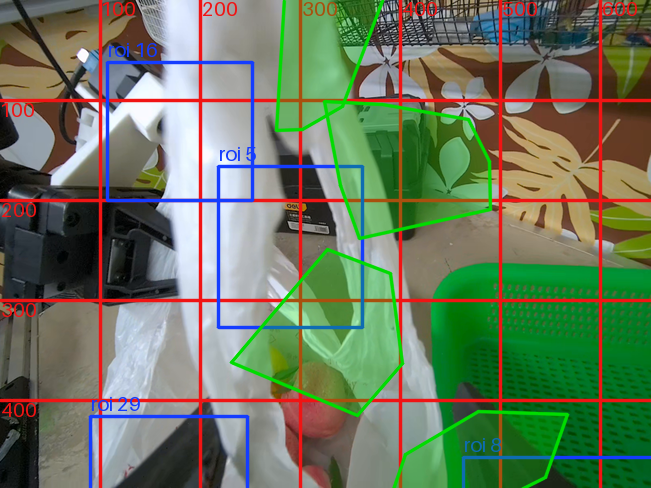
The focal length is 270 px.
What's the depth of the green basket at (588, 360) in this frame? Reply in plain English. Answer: About 0.291 m.
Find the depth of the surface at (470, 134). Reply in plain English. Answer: Around 0.478 m.
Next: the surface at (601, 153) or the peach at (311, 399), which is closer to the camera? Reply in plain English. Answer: The peach at (311, 399) is closest.
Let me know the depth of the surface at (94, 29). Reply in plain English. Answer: Somewhere near 0.505 m.
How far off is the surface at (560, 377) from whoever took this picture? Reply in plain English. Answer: Approximately 0.287 m.
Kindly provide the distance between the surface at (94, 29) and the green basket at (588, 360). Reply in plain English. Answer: Best guess: 0.872 m.
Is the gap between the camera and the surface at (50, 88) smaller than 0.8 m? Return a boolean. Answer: true
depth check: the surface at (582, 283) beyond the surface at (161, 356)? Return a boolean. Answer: true
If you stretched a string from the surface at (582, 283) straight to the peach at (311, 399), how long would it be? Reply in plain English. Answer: Best guess: 0.299 m.
